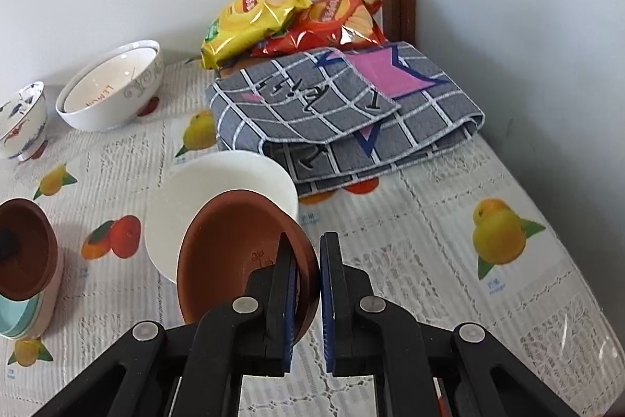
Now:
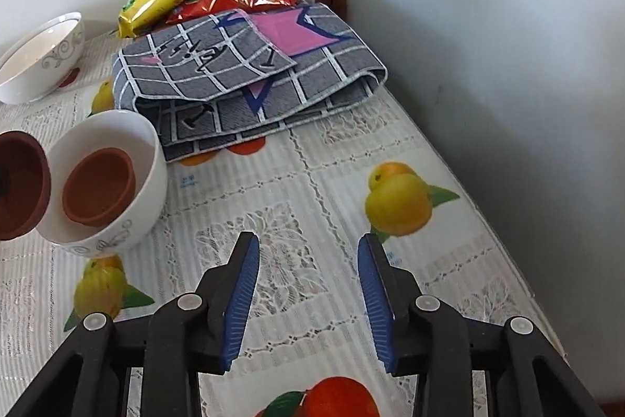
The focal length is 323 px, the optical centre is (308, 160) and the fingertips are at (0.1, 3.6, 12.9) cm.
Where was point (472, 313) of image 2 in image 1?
[558, 326]
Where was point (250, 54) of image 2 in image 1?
[353, 95]
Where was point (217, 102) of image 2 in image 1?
[331, 143]
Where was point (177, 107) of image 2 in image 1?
[290, 147]
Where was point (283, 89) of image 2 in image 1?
[392, 132]
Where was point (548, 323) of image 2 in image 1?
[613, 332]
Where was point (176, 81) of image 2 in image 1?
[288, 121]
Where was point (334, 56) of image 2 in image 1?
[436, 101]
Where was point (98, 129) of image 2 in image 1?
[221, 169]
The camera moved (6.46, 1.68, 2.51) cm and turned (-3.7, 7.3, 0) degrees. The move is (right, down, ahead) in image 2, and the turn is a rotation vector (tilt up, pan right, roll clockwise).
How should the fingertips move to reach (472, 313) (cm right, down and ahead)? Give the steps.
Same point in image 1: (558, 326)
Lens distortion: too large to triangulate
Depth: about 17.8 cm
Right of the camera: about 10.9 cm
Down from the camera: about 10.2 cm
Offset = (right, down, depth) - fingertips = (10.9, 10.2, 17.8) - (0.1, 3.6, 12.9) = (10.8, 6.6, 4.9) cm
Would closing now pinch that exact spot? no
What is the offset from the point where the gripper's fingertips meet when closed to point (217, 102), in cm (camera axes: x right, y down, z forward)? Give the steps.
Same point in image 1: (331, 143)
Lens distortion: small
With the camera's turn undone = (331, 143) rotated by (3.7, -7.3, 0) degrees = (290, 122)
Parallax in x = 290 - 217 = 73 px
Pixels from centre = 290 - 308 = -18 px
Depth = (focal length * move right - pixels from centre * move ahead) / parallax = (323 * 6.46 - (-18) * 2.51) / 73 = (2086.58 - (-45.18)) / 73 = 2131.76 / 73 = 29.2 cm
Right of the camera: about -8.6 cm
Down from the camera: about -5.5 cm
Offset = (right, down, depth) - fingertips = (-8.6, -5.5, 29.2) - (0.1, 3.6, 12.9) = (-8.7, -9.1, 16.3) cm
Would closing now pinch that exact spot? no
